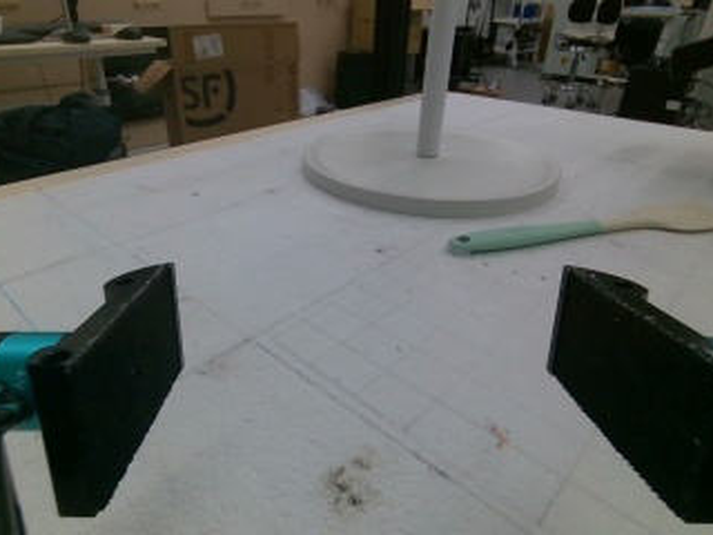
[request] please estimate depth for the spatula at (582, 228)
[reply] 32.2 cm, roughly.
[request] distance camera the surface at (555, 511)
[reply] Somewhere near 14.7 cm.
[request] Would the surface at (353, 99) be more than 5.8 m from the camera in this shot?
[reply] no
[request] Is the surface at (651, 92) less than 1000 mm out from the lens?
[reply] no
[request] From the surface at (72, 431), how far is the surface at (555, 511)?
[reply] Roughly 13.8 cm.
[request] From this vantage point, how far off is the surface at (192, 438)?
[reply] 16.1 cm from the camera.
